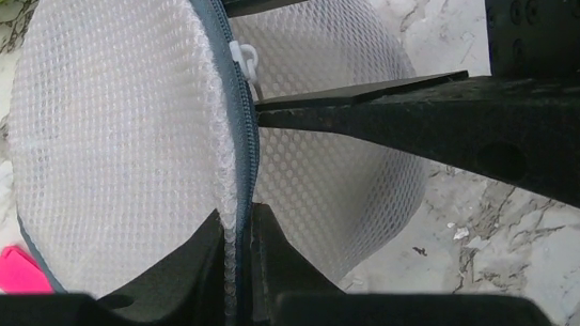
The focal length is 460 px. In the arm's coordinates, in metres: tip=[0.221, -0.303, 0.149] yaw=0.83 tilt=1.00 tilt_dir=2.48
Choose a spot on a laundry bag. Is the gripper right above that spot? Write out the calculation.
Laundry bag: pixel (126, 128)
Where the gripper would land: (273, 211)
Gap right in the picture ≈ -0.042 m
Gap up in the picture ≈ 0.029 m
Picture right, in the arm's axes = (cos(yaw), sin(yaw)) = (cos(0.83), sin(0.83)) = (0.675, 0.738)
Picture up, in the arm's axes = (-sin(yaw), cos(yaw)) = (-0.738, 0.675)
Move = gap right · picture right + gap up · picture up = -0.042 · (0.675, 0.738) + 0.029 · (-0.738, 0.675) = (-0.050, -0.011) m
New position = tip + move = (0.221, -0.303) + (-0.050, -0.011) = (0.171, -0.314) m
Distance to move = √((-0.050)² + (-0.011)²) = 0.051 m
Lined up (within 0.02 m)? 0.051 ≥ 0.02, so no
